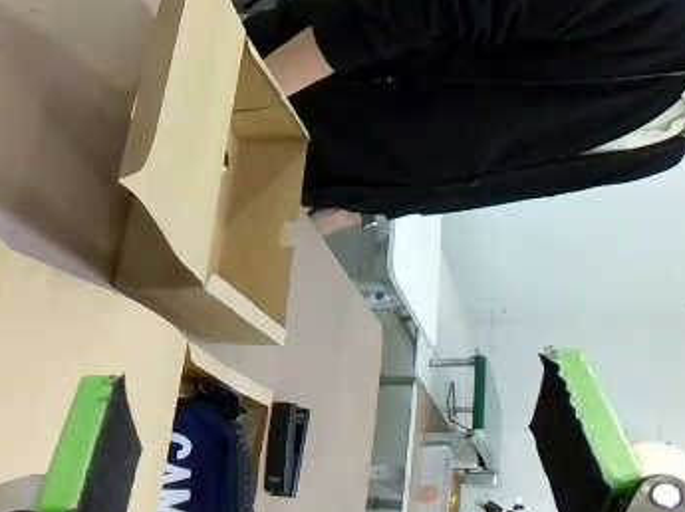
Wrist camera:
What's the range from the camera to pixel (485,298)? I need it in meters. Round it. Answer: 4.51 meters
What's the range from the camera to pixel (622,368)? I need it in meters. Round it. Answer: 4.08 meters
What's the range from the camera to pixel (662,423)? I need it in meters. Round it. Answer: 3.84 meters
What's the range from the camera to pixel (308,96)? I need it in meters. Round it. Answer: 1.04 meters
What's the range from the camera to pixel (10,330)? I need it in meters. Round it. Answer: 0.35 meters
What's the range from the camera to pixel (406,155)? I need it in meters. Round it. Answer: 1.02 meters
